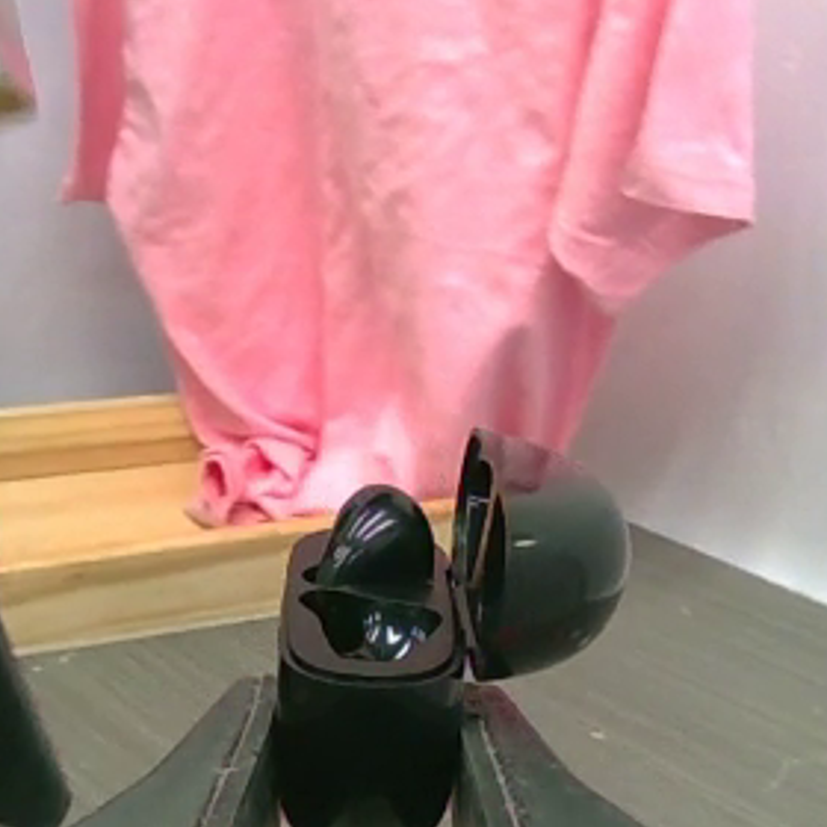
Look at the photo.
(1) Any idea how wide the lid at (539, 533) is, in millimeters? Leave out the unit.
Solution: 20
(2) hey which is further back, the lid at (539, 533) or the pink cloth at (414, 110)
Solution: pink cloth
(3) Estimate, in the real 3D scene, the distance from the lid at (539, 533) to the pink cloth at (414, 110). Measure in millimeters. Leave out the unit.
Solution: 547
